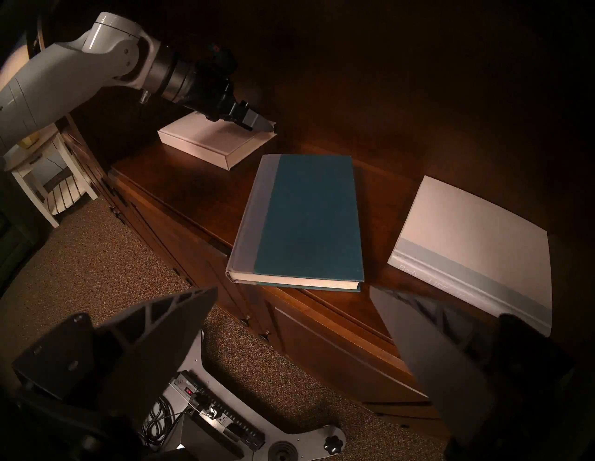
> With zero at the image's left edge, would a horizontal ruler reading at the white book at column 461, row 244 exceed one at the blue book at column 298, row 239?
yes
> Scanning the image right to left, which of the white book at column 461, row 244 or the blue book at column 298, row 239 would the arm reach last?
the blue book
